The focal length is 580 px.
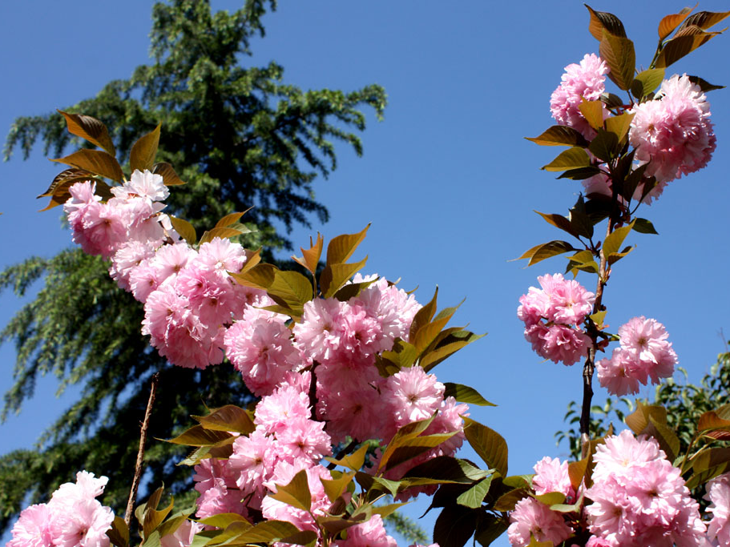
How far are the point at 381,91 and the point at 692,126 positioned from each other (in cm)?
658

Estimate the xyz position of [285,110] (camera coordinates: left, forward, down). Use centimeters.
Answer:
(102, 750, -209)

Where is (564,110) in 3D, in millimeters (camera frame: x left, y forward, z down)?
(-473, 1374, -386)

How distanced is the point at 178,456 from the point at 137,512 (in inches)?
247

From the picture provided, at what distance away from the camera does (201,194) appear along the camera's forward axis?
696 cm

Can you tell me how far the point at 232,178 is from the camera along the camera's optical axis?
8.04 metres

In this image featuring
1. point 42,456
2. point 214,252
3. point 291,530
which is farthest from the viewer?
point 42,456

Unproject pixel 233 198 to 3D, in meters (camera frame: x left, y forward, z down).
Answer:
(1.80, 8.01, -1.03)

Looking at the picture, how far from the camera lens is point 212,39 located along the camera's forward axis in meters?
8.07

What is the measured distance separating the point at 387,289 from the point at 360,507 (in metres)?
0.38

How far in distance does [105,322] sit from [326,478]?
7034 millimetres

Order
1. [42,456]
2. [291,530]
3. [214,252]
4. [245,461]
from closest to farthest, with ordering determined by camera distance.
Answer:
1. [291,530]
2. [245,461]
3. [214,252]
4. [42,456]

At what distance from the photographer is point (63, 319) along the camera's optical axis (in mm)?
6692

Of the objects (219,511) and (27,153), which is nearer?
(219,511)

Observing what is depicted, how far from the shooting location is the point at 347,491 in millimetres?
799

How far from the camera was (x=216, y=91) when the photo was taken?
7.51 metres

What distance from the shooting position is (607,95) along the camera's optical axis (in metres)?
1.32

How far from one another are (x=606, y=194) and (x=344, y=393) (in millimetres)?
780

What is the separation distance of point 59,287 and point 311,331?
694 centimetres

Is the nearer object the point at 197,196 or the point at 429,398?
the point at 429,398

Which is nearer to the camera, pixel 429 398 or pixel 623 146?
pixel 429 398

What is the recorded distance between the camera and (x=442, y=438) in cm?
79

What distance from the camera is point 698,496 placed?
3012 millimetres
